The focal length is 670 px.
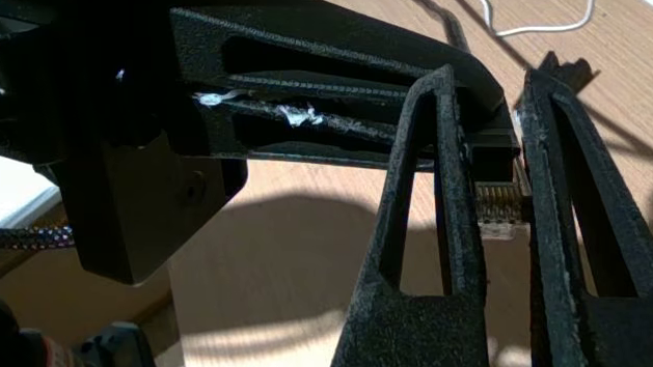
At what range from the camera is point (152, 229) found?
188 mm

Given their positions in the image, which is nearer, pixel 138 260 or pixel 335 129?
pixel 335 129

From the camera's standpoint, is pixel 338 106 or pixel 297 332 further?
pixel 297 332

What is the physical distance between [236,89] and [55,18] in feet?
0.137

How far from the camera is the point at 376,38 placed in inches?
5.81

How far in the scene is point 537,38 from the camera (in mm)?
485

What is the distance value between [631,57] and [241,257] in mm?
316

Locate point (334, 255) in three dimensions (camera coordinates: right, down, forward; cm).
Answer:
(0.8, 4.8, 46.9)

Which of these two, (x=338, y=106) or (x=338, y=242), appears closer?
(x=338, y=106)

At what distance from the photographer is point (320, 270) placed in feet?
1.540

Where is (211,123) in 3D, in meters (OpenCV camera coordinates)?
(-0.028, -0.015, 0.173)

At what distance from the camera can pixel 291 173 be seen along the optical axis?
1.762 feet

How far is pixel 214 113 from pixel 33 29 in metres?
0.043

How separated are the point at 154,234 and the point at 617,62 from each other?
35.8 centimetres

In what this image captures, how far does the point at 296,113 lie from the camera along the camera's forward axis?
0.526 ft

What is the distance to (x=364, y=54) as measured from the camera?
145 mm

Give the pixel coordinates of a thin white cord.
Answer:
[544, 21]

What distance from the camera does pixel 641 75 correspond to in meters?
0.416
